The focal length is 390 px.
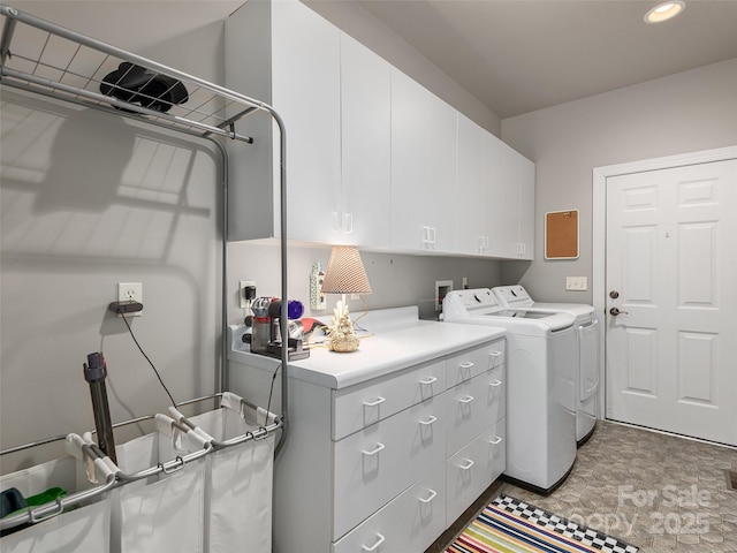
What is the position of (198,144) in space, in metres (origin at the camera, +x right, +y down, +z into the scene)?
(-0.66, -0.51, 1.54)

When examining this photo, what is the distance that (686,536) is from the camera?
5.87 feet

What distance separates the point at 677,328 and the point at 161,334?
3416 mm

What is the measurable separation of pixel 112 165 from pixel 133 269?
1.15 feet

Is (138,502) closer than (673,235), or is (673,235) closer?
(138,502)

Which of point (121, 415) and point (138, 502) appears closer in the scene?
point (138, 502)

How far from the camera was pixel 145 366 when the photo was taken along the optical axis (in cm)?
139

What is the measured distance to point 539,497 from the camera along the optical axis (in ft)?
6.88

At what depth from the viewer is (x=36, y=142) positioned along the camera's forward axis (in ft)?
3.80

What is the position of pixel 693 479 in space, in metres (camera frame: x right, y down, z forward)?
(1.88, 1.18, 2.28)

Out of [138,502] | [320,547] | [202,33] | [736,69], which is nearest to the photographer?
[138,502]

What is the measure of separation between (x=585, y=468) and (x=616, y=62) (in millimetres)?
2751

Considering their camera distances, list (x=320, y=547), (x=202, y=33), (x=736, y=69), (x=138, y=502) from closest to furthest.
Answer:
(x=138, y=502)
(x=320, y=547)
(x=202, y=33)
(x=736, y=69)

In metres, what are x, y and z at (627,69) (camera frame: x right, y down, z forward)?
(1.89, -1.51, 2.89)

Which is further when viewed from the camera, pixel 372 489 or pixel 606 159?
pixel 606 159

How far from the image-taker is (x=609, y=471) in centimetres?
237

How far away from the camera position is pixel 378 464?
1369mm

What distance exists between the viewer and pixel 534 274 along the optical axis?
142 inches

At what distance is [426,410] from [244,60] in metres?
1.54

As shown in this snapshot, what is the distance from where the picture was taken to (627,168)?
3.12 meters

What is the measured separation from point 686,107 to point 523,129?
1.20m

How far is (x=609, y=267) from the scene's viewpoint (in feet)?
10.6

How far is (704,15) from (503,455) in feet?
9.09
